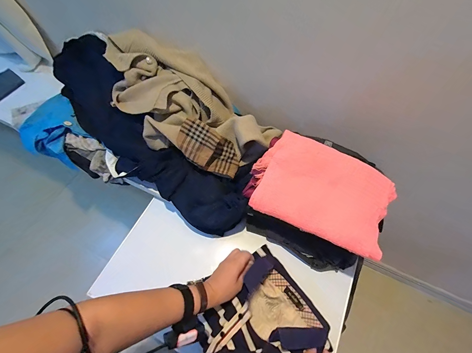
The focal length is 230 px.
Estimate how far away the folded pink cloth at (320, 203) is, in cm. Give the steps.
Edge pixels: (256, 162), (384, 218)
Real span ≈ 31.5 cm
Span in pixels = √((384 - 256)² + (218 - 162)²) = 140 px
Depth = focal length · real span / span in pixels = 230 · 31.5 / 140 = 51.8 cm
